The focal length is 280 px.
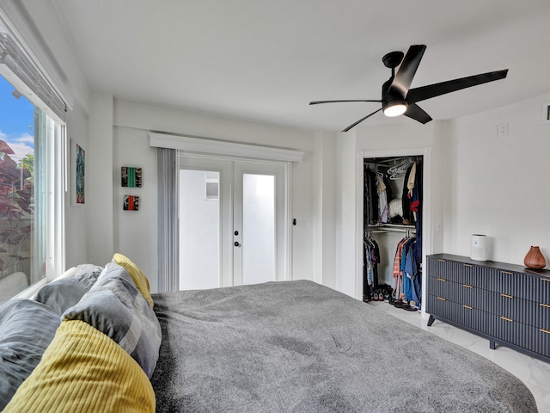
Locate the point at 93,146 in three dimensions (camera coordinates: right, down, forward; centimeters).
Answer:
(-182, -60, 276)

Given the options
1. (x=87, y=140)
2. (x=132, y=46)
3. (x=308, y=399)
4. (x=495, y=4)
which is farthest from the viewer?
(x=87, y=140)

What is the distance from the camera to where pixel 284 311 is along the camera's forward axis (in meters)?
1.76

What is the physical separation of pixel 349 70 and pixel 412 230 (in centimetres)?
259

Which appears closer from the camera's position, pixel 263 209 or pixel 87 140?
pixel 87 140

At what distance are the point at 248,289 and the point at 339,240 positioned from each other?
220 cm

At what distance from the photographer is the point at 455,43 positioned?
74.1 inches

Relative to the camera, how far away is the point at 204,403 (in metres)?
0.92

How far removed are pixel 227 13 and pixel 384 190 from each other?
3241 mm

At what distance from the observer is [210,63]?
2178 mm

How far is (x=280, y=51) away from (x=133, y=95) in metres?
1.71

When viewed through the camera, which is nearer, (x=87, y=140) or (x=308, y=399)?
(x=308, y=399)

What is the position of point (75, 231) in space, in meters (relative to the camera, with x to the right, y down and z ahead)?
(-1.64, 0.20, 2.27)

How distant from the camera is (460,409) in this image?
0.92 metres

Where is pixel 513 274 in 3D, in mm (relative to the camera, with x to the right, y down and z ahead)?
(2205, 632, 2553)

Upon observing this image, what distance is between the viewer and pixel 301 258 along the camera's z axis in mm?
4129

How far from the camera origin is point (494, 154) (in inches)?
122

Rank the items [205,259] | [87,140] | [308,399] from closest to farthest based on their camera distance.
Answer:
1. [308,399]
2. [87,140]
3. [205,259]

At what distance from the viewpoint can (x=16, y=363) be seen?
0.70m

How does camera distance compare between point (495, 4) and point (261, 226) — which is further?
point (261, 226)

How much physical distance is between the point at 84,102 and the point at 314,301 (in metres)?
2.51

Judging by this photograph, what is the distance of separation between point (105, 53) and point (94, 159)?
3.64ft

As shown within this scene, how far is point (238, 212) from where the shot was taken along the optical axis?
12.2ft
